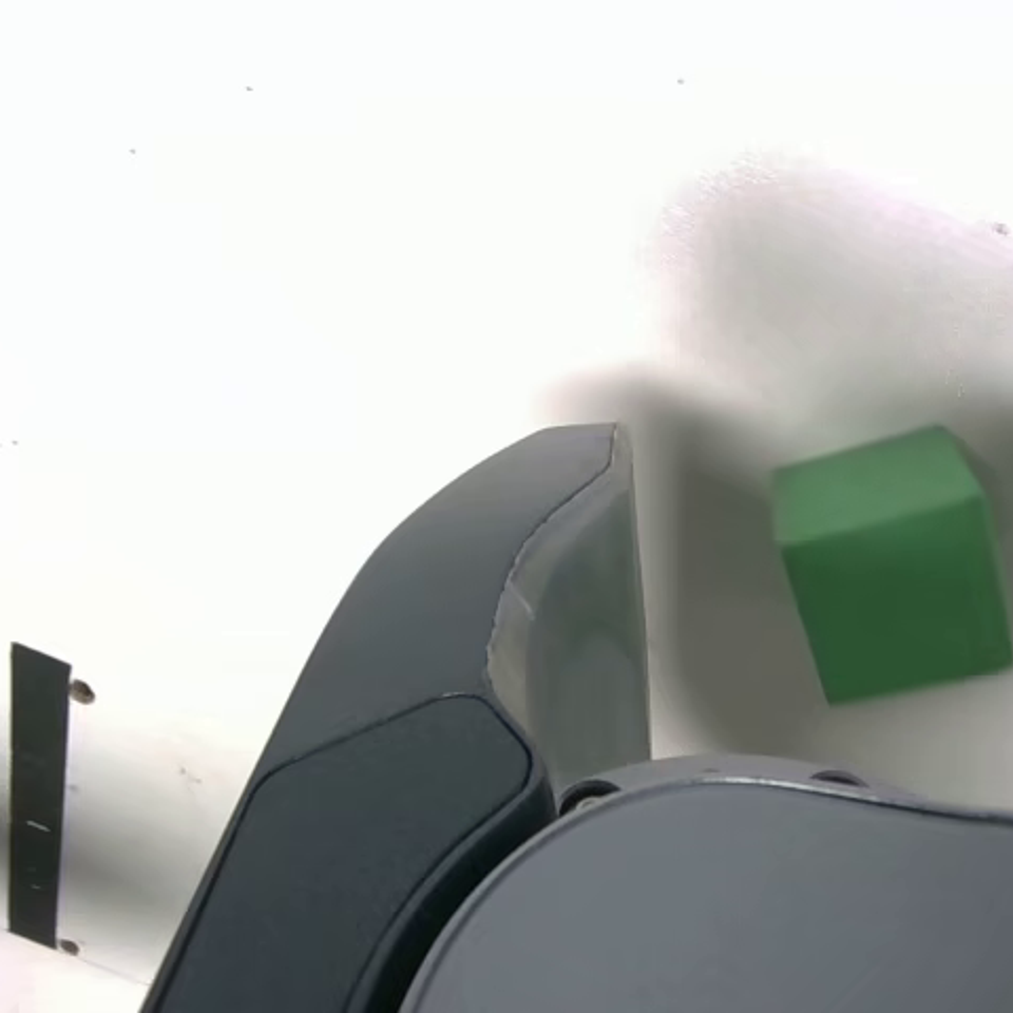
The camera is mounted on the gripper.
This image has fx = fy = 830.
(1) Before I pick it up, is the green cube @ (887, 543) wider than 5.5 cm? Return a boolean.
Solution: False
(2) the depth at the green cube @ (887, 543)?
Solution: 15.9 cm.
